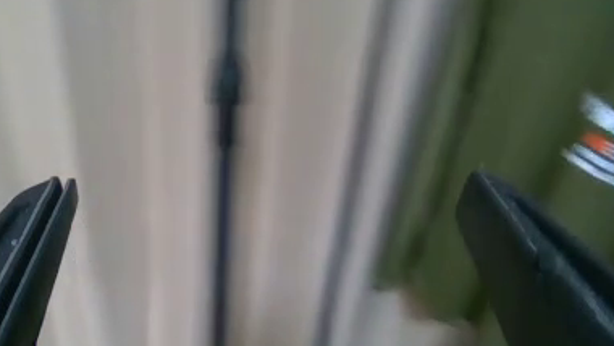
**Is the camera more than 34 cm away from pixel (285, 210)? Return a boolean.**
true

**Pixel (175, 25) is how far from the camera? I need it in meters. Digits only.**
0.681

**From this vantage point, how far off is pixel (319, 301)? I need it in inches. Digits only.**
35.1

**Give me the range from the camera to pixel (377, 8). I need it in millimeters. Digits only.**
663

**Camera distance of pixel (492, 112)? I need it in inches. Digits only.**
27.5

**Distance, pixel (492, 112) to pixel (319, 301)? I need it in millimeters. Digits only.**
404

